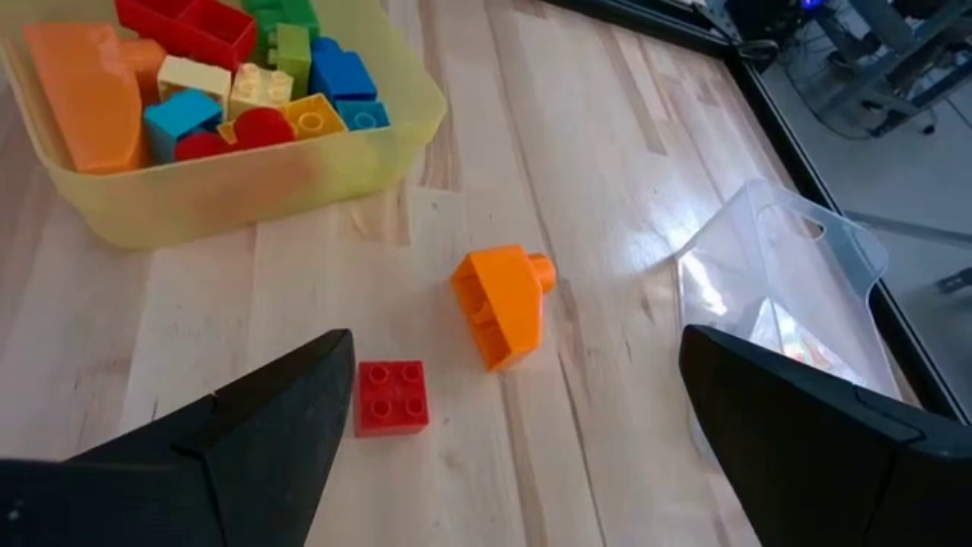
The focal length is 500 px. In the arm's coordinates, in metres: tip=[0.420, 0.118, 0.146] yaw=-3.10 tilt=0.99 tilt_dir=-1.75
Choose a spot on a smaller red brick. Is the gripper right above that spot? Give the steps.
Smaller red brick: at (389, 397)
Going straight down, the gripper lands at: (399, 489)
Error right in the picture ≈ -0.012 m
Error up in the picture ≈ 0.036 m
Picture right, in the arm's axes = (cos(yaw), sin(yaw)) = (cos(-3.10), sin(-3.10)) = (-0.999, -0.042)
Picture up, in the arm's axes = (-sin(yaw), cos(yaw)) = (0.042, -0.999)
Move = error right × picture right + error up × picture up = -0.012 × (-0.999, -0.042) + 0.036 × (0.042, -0.999) = (0.013, -0.035) m
Target = tip + move = (0.420, 0.118) + (0.013, -0.035) = (0.433, 0.083) m
Length of the move = √(0.013² + (-0.035)²) = 0.037 m
Lined up (within 0.02 m)? 0.037 ≥ 0.02, so no
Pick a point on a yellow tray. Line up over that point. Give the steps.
Yellow tray: at (160, 205)
Going straight down, the gripper lands at: (399, 489)
Error right in the picture ≈ -0.127 m
Error up in the picture ≈ 0.102 m
Picture right, in the arm's axes = (cos(yaw), sin(yaw)) = (cos(-3.10), sin(-3.10)) = (-0.999, -0.042)
Picture up, in the arm's axes = (-sin(yaw), cos(yaw)) = (0.042, -0.999)
Move = error right × picture right + error up × picture up = -0.127 × (-0.999, -0.042) + 0.102 × (0.042, -0.999) = (0.131, -0.097) m
Target = tip + move = (0.420, 0.118) + (0.131, -0.097) = (0.551, 0.021) m
Length of the move = √(0.131² + (-0.097)²) = 0.163 m
Lined up before moving (within 0.02 m)? 0.163 ≥ 0.02, so no
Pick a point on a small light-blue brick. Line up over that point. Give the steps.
Small light-blue brick: at (190, 113)
Going straight down, the gripper lands at: (399, 489)
Error right in the picture ≈ -0.131 m
Error up in the picture ≈ 0.162 m
Picture right, in the arm's axes = (cos(yaw), sin(yaw)) = (cos(-3.10), sin(-3.10)) = (-0.999, -0.042)
Picture up, in the arm's axes = (-sin(yaw), cos(yaw)) = (0.042, -0.999)
Move = error right × picture right + error up × picture up = -0.131 × (-0.999, -0.042) + 0.162 × (0.042, -0.999) = (0.138, -0.156) m
Target = tip + move = (0.420, 0.118) + (0.138, -0.156) = (0.558, -0.038) m
Length of the move = √(0.138² + (-0.156)²) = 0.208 m
Lined up before moving (within 0.02 m)? 0.208 ≥ 0.02, so no
